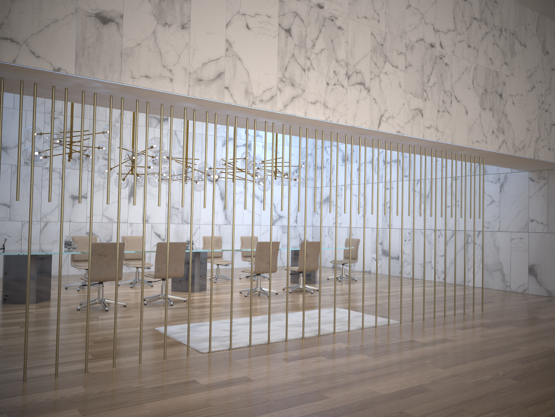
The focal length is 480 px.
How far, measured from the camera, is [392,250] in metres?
12.8

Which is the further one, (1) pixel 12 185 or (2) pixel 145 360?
(1) pixel 12 185

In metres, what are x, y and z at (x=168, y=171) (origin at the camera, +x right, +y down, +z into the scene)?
(-1.94, -0.65, 8.52)

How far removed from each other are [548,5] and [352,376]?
7.14 meters

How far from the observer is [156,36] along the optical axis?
4314 mm

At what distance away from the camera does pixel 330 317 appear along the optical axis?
22.1 feet

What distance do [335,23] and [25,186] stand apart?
8432mm

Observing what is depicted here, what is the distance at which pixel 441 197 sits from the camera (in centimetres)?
706

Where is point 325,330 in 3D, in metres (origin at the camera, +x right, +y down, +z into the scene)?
(0.59, 1.50, 5.90)

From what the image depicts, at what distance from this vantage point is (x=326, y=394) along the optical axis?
3766 mm

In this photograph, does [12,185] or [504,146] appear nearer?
[504,146]

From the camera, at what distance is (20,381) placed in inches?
154

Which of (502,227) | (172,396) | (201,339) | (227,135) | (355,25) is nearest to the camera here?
(172,396)

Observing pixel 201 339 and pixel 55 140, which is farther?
pixel 55 140

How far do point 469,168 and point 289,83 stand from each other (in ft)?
23.7

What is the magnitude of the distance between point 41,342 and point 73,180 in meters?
7.03

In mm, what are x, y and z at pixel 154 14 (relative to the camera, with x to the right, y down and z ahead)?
(-1104, -1735, 4304)

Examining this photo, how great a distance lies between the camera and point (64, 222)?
1130 centimetres

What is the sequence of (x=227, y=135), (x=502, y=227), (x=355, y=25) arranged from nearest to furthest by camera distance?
(x=227, y=135) < (x=355, y=25) < (x=502, y=227)

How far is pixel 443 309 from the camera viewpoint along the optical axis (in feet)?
25.3

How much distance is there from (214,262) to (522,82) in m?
6.86

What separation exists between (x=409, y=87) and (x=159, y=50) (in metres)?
3.40

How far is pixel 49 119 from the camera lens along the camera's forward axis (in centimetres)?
1115
